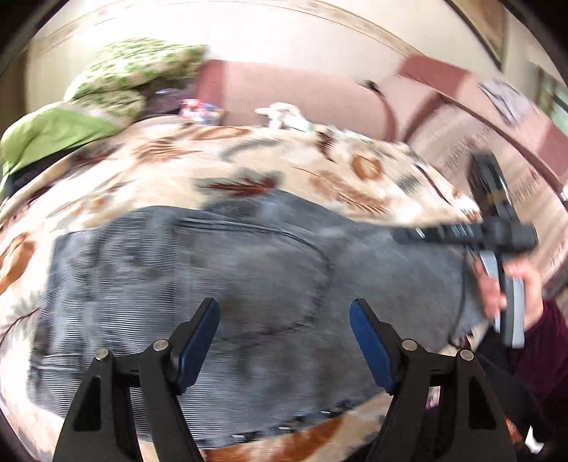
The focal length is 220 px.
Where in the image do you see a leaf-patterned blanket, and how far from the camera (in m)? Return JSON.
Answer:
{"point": [178, 167], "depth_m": 0.323}
